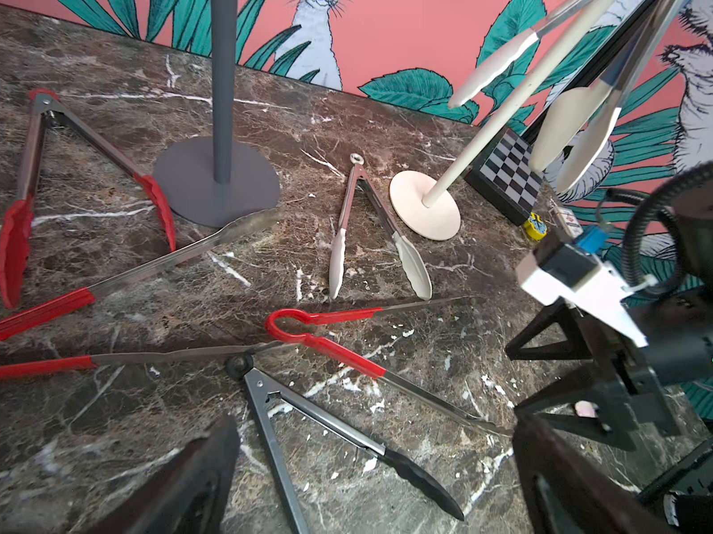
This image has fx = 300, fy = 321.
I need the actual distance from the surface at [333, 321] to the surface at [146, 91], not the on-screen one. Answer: approx 37.9cm
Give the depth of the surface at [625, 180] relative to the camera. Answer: I'd say 66.2cm.
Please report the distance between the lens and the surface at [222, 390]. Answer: Roughly 27.9cm.
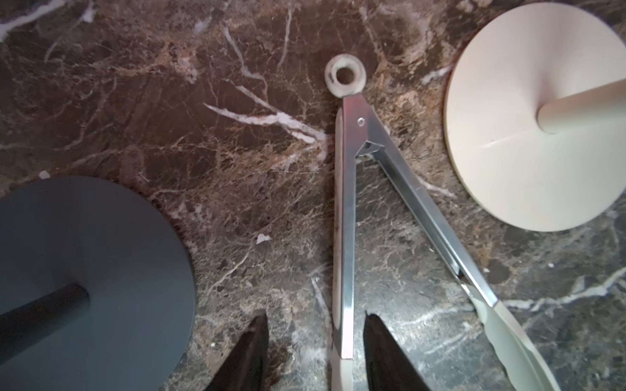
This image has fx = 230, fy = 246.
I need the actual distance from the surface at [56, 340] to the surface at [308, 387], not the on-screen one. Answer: approx 15.3cm
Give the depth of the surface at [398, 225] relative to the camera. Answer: I'd say 15.3cm.
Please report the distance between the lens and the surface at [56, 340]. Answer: Roughly 13.8cm.
